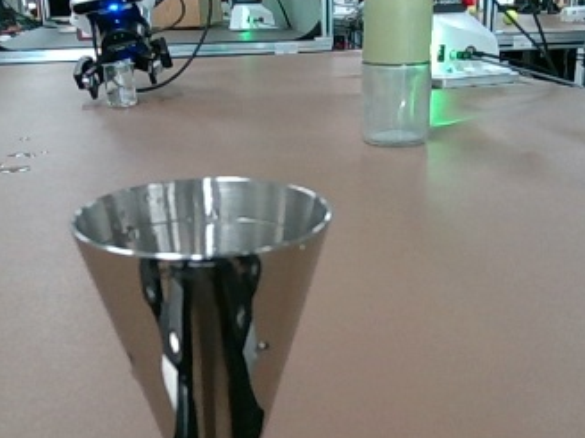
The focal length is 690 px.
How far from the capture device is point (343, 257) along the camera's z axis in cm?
42.3

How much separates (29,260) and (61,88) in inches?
36.72

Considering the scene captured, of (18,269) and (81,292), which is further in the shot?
(18,269)

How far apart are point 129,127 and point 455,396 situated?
2.192ft

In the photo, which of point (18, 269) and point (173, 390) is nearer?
point (173, 390)

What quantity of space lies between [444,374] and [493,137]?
504mm

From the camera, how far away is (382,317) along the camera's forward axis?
1.117ft

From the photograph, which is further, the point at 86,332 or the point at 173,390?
the point at 86,332

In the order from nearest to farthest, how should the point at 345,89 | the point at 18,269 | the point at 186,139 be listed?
the point at 18,269 → the point at 186,139 → the point at 345,89

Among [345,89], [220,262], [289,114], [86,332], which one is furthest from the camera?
[345,89]

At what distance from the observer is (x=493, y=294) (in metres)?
0.37

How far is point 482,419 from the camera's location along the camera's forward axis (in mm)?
257

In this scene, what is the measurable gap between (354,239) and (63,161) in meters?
0.36

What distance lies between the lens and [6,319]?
13.62 inches

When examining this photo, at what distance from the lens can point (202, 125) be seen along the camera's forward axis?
85.9 centimetres

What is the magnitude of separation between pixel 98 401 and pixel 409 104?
0.52 m

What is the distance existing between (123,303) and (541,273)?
0.32m

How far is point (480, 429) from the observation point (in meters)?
0.25

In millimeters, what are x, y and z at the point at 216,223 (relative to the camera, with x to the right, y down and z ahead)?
(-16, 1, 150)

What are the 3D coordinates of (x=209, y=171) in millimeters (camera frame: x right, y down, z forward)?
(-76, -43, 636)

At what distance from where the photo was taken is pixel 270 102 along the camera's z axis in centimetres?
102.7

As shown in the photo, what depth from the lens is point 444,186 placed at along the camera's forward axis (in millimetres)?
571

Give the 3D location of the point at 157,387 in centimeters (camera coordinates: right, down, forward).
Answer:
(-2.5, 3.1, 12.6)
